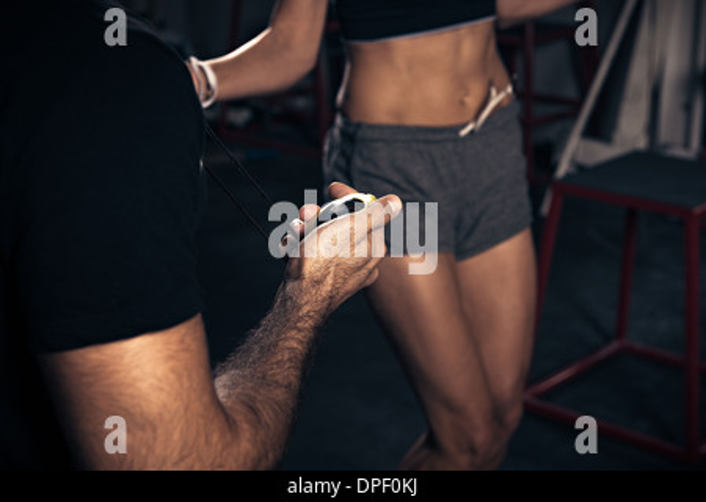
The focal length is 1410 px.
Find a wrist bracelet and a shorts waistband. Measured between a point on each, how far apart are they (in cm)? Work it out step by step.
Wrist bracelet: at (206, 85), depth ≈ 215.9 cm
Shorts waistband: at (427, 130), depth ≈ 226.0 cm
Offset across the image ≈ 34.9 cm
Depth offset = 226.0 - 215.9 = 10.1 cm
Distance = √(offset across the image² + depth offset²) = √(34.9² + 10.1²) = 36.3 cm
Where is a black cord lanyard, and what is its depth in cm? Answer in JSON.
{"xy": [245, 174], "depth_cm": 176.5}
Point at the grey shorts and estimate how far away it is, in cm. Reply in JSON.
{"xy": [441, 176], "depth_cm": 226.7}
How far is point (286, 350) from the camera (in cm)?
165.6
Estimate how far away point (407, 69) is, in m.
2.263
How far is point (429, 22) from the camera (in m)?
2.226
